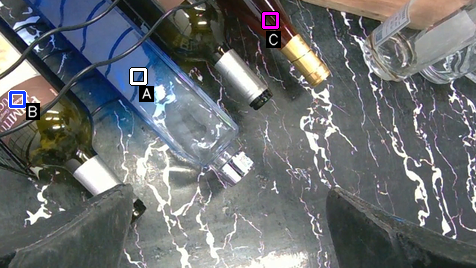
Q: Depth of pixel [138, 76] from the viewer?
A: 0.304m.
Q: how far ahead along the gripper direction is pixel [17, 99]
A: 0.122m.
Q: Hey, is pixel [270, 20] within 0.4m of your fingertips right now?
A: Yes.
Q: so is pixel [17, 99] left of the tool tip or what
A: Yes.
